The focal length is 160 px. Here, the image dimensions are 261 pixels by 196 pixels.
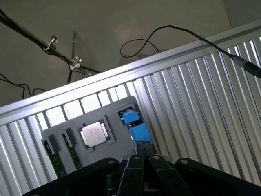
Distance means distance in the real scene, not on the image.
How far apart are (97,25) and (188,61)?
39.59 inches

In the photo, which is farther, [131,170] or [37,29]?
[37,29]

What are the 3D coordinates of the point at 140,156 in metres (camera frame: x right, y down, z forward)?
(0.007, 0.040, 0.112)

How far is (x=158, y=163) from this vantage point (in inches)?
4.03

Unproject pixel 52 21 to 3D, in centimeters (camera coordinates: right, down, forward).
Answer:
(-56.1, -56.7, 115.0)

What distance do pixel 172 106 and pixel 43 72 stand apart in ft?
3.529

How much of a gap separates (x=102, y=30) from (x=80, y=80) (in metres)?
0.955

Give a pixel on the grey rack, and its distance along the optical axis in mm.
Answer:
[116, 109], 319 mm

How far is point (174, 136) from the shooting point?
0.344 meters

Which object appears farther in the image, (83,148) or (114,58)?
(114,58)

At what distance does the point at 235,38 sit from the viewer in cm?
35.5

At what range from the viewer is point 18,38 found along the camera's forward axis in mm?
1135

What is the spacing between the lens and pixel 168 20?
1.190 metres

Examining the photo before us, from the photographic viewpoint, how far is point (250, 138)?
353 millimetres

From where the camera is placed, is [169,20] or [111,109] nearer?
[111,109]

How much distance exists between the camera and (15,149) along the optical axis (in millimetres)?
324

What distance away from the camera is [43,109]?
0.327m

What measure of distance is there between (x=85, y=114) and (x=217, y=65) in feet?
1.000

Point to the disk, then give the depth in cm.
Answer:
(136, 129), 17.9 cm
